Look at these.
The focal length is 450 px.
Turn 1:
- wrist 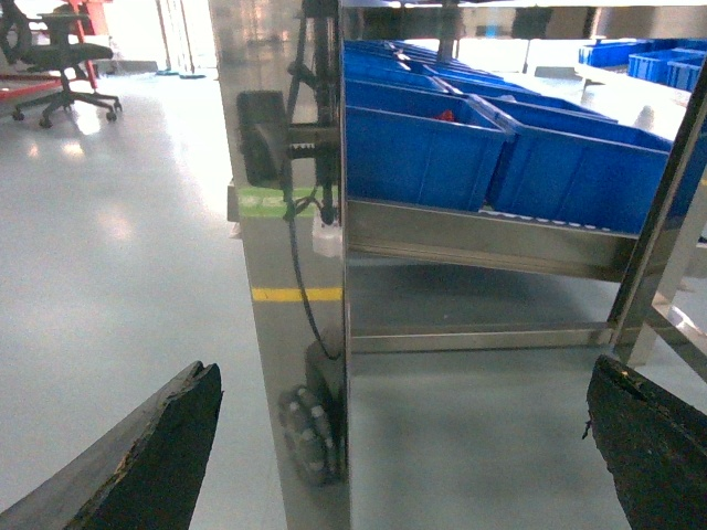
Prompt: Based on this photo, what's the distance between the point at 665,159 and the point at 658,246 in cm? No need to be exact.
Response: 19 cm

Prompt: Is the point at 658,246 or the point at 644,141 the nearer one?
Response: the point at 658,246

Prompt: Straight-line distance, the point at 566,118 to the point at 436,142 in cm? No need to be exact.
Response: 53 cm

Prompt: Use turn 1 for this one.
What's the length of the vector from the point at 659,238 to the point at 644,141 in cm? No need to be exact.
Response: 45 cm

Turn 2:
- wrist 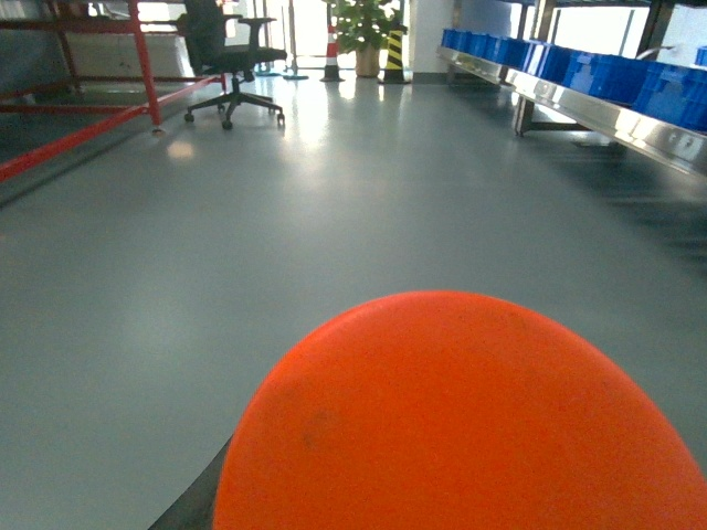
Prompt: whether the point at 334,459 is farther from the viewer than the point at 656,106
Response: no

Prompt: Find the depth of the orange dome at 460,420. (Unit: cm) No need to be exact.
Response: 8 cm

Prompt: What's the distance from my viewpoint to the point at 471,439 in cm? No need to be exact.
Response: 7 cm

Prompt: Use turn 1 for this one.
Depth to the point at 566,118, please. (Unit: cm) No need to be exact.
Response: 113 cm

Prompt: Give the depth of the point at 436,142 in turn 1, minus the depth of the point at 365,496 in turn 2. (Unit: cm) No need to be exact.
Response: 73 cm

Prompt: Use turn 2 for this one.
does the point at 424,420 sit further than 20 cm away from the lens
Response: no

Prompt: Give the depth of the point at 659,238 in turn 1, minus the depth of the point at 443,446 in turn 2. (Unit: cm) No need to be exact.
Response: 70 cm

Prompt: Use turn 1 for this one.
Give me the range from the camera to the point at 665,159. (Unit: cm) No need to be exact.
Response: 85 cm

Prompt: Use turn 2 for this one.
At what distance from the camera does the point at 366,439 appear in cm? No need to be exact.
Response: 7 cm

